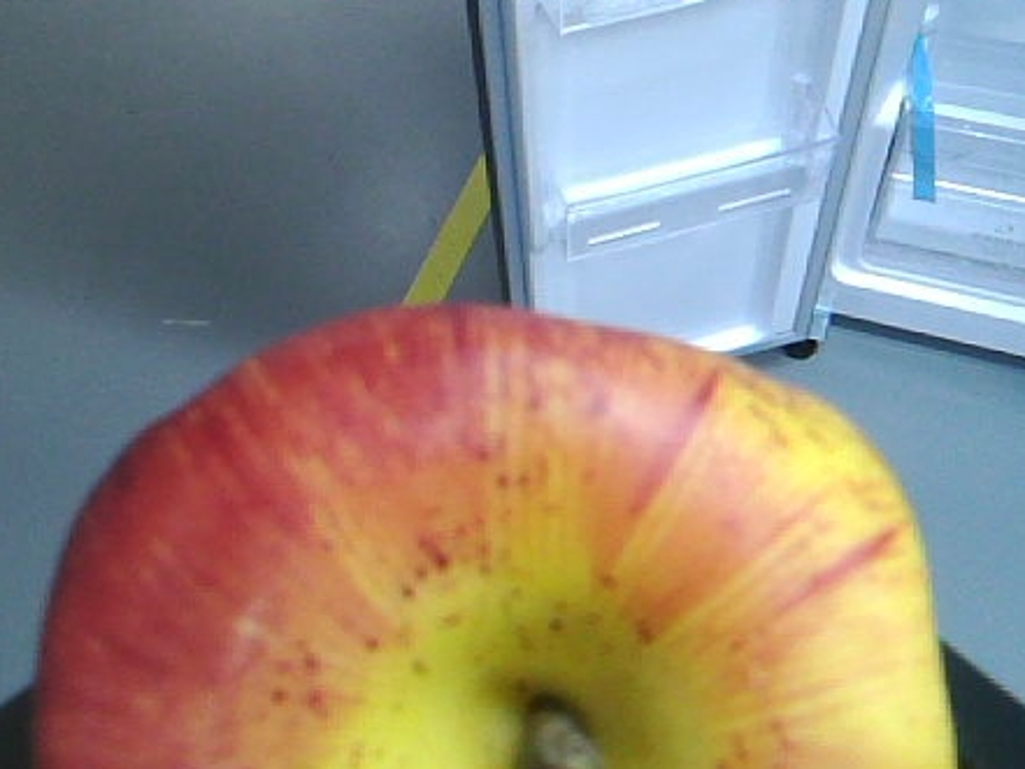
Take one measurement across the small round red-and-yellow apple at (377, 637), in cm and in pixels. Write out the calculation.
Physical size ≈ 6.5 cm
Edges: (45, 637), (935, 637)
Apparent size = 935 - 45 = 890 px
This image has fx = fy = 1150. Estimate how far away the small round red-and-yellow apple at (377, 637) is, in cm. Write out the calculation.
Distance from the camera = focal length × physical size / apparent size = 1150 × 6.5 / 890 = 8.4 cm
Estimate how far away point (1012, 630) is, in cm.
126.5
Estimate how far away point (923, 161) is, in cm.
129.0
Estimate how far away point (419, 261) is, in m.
1.634
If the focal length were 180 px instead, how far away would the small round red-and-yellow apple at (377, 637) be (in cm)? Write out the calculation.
Distance from the camera = focal length × physical size / apparent size = 180 × 6.5 / 890 = 1.3 cm
